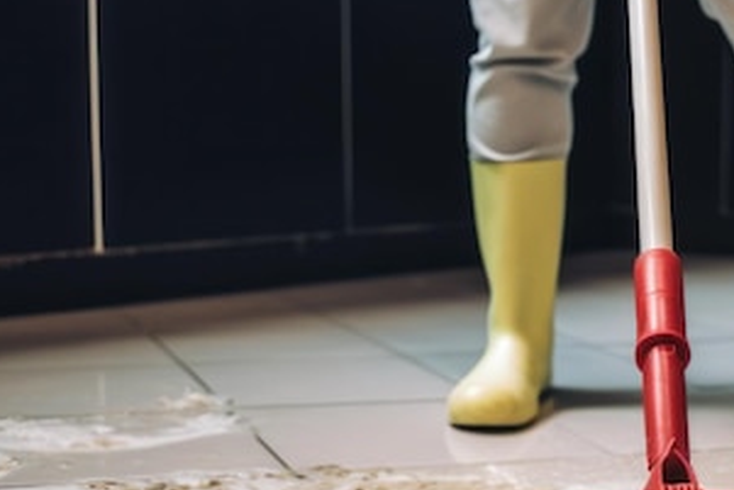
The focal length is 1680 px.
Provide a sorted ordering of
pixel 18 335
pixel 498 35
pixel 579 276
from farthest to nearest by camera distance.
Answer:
pixel 579 276 → pixel 18 335 → pixel 498 35

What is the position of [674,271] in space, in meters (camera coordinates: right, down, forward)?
(0.23, 0.02, 1.25)

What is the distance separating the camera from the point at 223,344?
2268 mm

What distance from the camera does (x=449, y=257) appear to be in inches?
127

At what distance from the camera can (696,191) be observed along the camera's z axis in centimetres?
350

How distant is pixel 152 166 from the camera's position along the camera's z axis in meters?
2.70

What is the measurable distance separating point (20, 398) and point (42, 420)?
5.4 inches

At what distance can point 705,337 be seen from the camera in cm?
234

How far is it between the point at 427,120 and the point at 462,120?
0.09 m

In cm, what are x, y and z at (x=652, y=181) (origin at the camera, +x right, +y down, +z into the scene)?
(22, -5, 131)

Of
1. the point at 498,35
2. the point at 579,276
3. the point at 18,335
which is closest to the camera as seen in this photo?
the point at 498,35

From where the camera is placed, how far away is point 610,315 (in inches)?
101

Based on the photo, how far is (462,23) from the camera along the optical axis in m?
3.19

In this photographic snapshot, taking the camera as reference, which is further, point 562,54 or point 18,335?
point 18,335

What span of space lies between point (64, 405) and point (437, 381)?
438 millimetres

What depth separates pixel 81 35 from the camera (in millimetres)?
2609

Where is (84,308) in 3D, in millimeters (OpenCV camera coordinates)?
(-440, 100, 2646)

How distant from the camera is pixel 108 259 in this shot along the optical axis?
2677 millimetres

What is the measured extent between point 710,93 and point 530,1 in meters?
1.75

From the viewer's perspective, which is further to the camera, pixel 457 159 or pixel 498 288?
pixel 457 159

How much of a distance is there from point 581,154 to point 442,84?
46 centimetres

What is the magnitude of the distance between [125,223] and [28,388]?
77 centimetres
